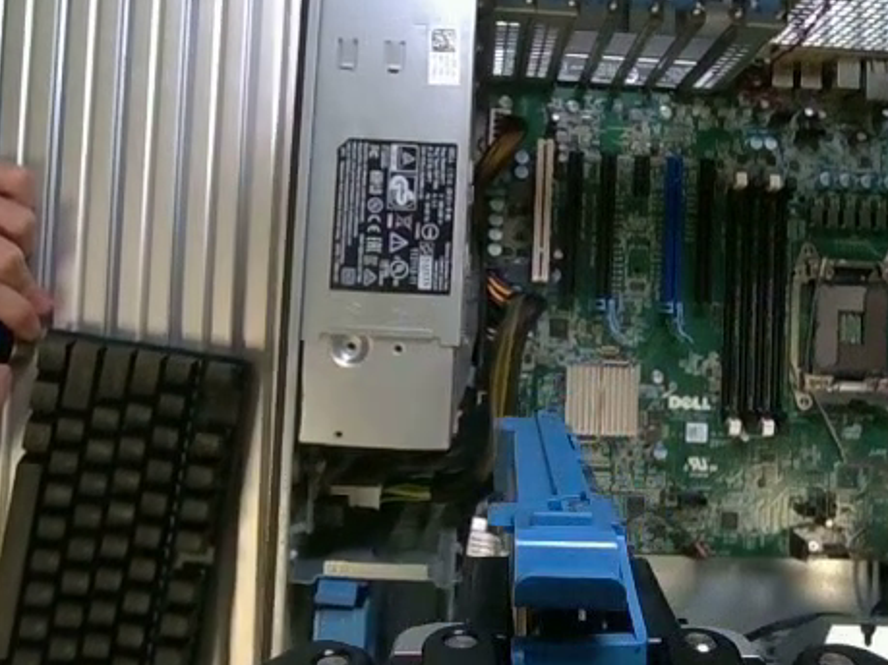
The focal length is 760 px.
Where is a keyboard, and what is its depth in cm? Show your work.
Pixel: (97, 549)
Endpoints: (6, 531), (213, 572)
Size in pixels = sqrt((213 - 6)^2 + (572 - 531)^2) = 211 px
Real size ≈ 12.1 cm
Distance from the camera = focal length * real size / size in pixels = 760 * 12.1 / 211 = 43.6 cm
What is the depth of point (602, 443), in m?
0.465
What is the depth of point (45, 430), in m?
0.443
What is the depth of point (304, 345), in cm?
31.8
